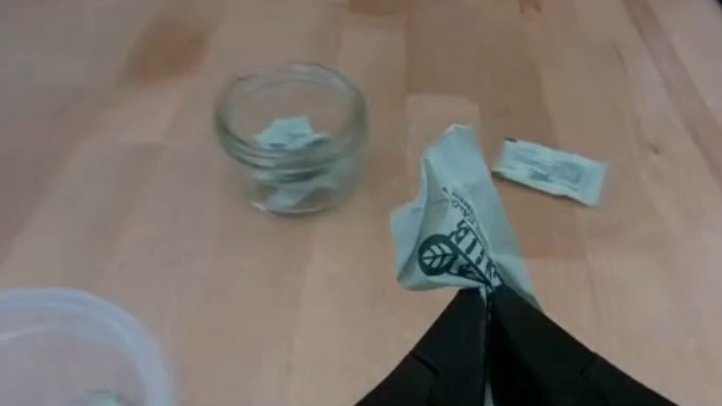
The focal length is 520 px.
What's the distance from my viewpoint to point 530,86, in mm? Point 530,86 lies at roughly 351 mm from the camera.
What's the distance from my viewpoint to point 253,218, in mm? Point 253,218 lies at roughly 273 mm from the camera.
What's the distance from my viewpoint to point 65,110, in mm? Point 65,110 lies at roughly 331 mm from the camera.
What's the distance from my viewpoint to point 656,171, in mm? Point 656,171 lies at roughly 295 mm from the camera.
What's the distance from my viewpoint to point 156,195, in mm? Point 156,195 lies at roughly 285 mm from the camera.
